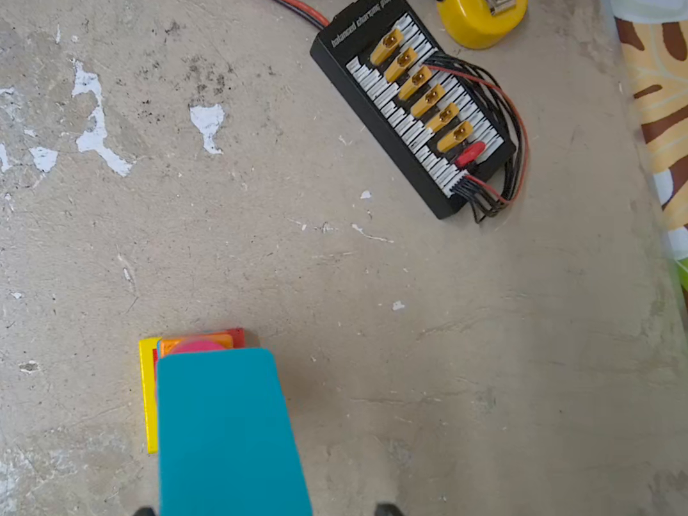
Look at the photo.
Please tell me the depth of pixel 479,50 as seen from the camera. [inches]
14 inches
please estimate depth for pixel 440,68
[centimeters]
30 centimeters
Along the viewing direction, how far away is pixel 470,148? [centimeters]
30 centimeters
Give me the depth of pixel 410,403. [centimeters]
29 centimeters
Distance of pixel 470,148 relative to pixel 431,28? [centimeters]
9 centimeters
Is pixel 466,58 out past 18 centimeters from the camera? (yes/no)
Yes
